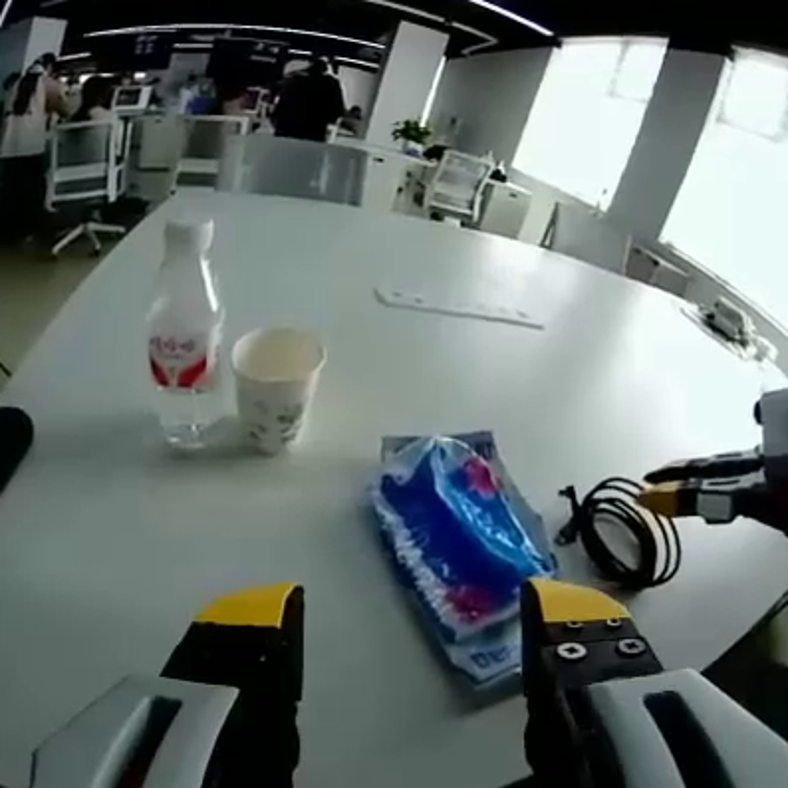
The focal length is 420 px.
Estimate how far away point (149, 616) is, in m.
0.19
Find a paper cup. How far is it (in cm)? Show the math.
Location: (278, 362)
Endpoints: (278, 328), (278, 451)
Apparent span = 451 - 328 = 123 px
Actual span ~ 9.6 cm
Depth = focal length * actual span / apparent span = 420 * 9.6 / 123 = 32.8 cm
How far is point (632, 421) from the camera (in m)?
0.53
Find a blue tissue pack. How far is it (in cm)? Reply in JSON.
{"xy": [465, 540], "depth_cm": 26.3}
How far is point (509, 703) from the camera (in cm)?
20.8
